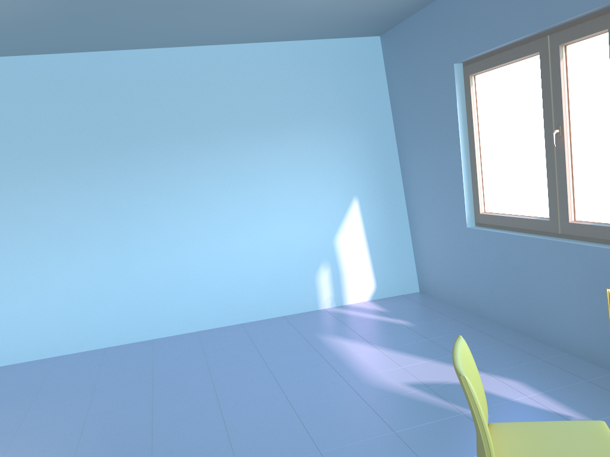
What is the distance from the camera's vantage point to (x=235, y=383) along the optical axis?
3439 millimetres

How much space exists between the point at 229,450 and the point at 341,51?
3.77 meters

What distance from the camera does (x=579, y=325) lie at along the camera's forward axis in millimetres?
3159

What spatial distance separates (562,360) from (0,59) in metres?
4.70

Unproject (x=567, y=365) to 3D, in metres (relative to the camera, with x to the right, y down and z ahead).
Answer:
(1.56, 0.81, 3.13)

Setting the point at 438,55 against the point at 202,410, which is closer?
the point at 202,410

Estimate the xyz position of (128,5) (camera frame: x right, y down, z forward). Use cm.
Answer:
(-113, -144, 340)

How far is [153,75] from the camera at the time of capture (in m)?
4.58

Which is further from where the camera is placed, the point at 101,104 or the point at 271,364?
the point at 101,104

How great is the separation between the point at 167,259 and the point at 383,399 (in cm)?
239

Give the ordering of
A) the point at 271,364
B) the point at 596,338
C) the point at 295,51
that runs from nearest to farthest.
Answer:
the point at 596,338, the point at 271,364, the point at 295,51

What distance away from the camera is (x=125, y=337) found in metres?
4.56

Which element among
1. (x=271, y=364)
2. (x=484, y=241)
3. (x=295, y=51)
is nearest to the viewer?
(x=271, y=364)

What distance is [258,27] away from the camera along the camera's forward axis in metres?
4.32

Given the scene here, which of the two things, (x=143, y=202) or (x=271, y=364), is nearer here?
(x=271, y=364)

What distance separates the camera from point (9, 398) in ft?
11.9

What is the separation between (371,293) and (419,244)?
642mm

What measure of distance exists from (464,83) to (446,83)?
151 mm

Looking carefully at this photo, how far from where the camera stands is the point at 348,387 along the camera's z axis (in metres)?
3.18

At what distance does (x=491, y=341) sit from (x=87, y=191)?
133 inches

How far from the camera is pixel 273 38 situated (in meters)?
4.76

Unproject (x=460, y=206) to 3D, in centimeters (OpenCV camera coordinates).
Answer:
(124, -17, 422)

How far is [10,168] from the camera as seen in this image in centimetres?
426
